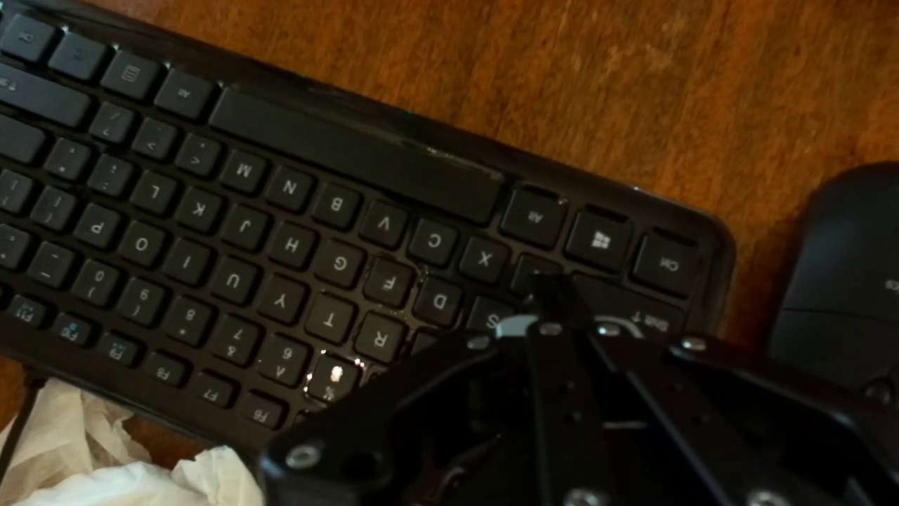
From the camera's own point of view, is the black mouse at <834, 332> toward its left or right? right
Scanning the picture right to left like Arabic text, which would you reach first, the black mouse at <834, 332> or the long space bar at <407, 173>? the black mouse
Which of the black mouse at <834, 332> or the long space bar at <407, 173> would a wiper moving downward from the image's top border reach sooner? the long space bar
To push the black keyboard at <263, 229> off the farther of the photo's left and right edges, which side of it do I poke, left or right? left
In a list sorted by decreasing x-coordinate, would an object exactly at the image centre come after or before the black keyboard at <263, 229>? before
